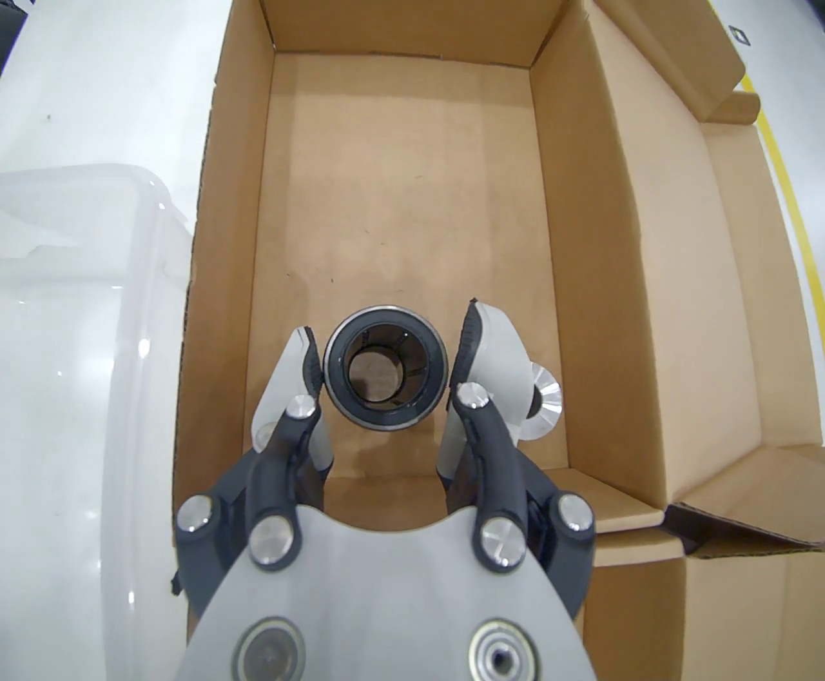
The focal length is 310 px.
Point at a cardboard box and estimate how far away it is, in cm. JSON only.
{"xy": [400, 160], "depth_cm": 21.7}
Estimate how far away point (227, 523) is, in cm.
6.8
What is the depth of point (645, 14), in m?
0.19
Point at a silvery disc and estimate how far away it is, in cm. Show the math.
Position in the image: (546, 399)
Endpoints: (537, 439), (549, 371)
Size in pixels = sqrt((549 - 537)^2 + (439 - 371)^2) = 69 px
True size ≈ 3.3 cm
Distance from the camera = focal length * true size / size in pixels = 310 * 3.3 / 69 = 14.8 cm
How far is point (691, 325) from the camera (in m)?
0.16
